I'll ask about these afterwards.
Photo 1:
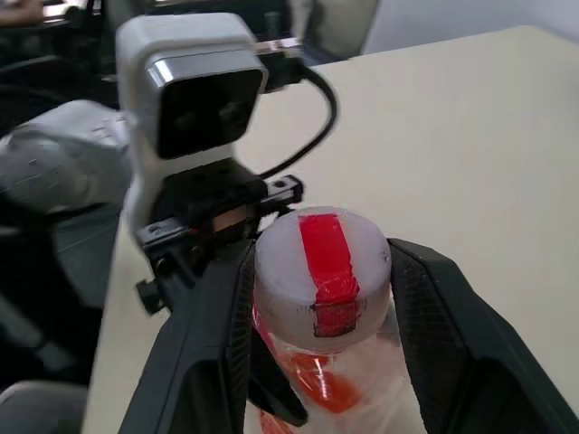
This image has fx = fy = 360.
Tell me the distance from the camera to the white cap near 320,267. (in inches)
3.6 in
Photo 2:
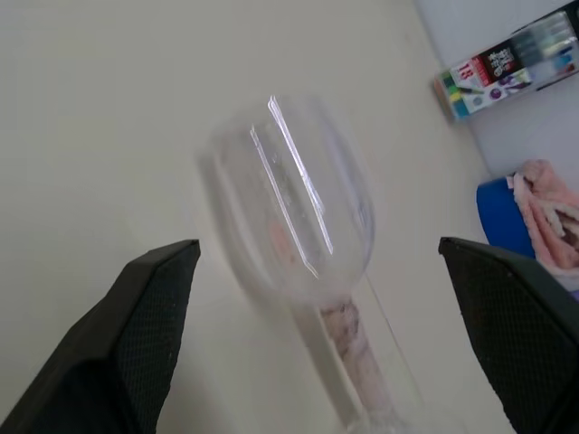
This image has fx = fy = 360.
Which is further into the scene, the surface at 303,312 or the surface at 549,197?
the surface at 549,197
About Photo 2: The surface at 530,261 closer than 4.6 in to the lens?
yes
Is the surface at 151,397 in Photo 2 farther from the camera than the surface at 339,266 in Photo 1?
no
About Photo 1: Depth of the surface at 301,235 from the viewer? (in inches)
3.9 in
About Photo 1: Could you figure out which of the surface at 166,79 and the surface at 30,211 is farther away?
the surface at 30,211
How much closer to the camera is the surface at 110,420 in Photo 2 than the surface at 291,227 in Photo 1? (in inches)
1.7 in
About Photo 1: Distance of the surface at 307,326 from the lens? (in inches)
3.5 in
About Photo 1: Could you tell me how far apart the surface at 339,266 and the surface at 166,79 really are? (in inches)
3.1 in
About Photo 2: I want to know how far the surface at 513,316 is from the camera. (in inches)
2.7 in
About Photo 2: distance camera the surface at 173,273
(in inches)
3.2 in
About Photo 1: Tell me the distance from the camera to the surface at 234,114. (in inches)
5.6 in
